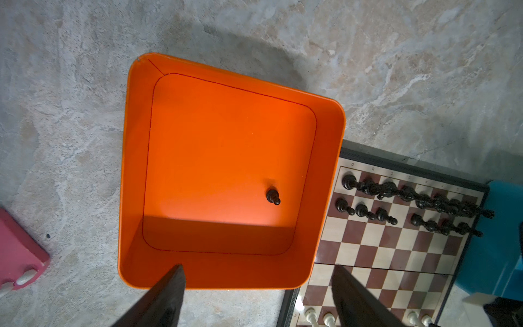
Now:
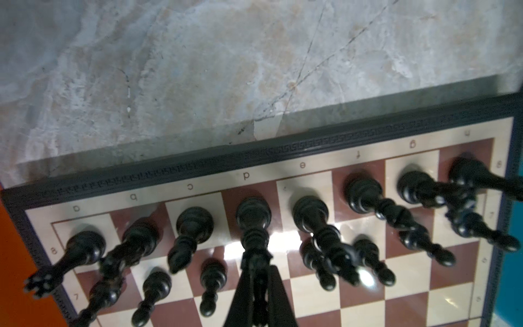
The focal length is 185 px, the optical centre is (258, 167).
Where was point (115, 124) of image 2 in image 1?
[367, 136]
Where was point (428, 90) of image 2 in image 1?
[460, 172]
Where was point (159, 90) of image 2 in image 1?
[387, 131]
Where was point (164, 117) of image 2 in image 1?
[383, 142]
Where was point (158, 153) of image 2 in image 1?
[374, 154]
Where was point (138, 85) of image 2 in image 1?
[382, 126]
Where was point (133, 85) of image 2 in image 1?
[380, 125]
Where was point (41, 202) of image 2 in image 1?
[343, 156]
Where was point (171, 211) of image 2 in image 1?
[381, 180]
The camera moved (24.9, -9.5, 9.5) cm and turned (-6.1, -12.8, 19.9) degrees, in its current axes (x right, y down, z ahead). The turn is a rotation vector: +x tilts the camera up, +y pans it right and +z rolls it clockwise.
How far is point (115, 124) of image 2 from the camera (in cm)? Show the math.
In image 1: (367, 136)
Lens distortion: small
Corrected for the turn = (367, 136) rotated by (6.1, 12.8, -19.9) degrees = (411, 57)
Shift in x = 411 - 115 = 296 px
Pixels from centre = 411 - 258 = 153 px
Depth = (focal length × move right - pixels from centre × move ahead) / shift = (185 × 24.9 - 153 × 9.5) / 296 = (4606.5 - 1453.5) / 296 = 3153 / 296 = 10.7 cm
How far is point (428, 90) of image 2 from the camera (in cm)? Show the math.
In image 1: (460, 172)
Lens distortion: small
Corrected for the turn = (460, 172) rotated by (6.1, 12.8, -19.9) degrees = (571, 45)
Shift in x = 571 - 428 = 143 px
Pixels from centre = 571 - 258 = 313 px
Depth = (focal length × move right - pixels from centre × move ahead) / shift = (185 × 24.9 - 313 × 9.5) / 143 = (4606.5 - 2973.5) / 143 = 1633 / 143 = 11.4 cm
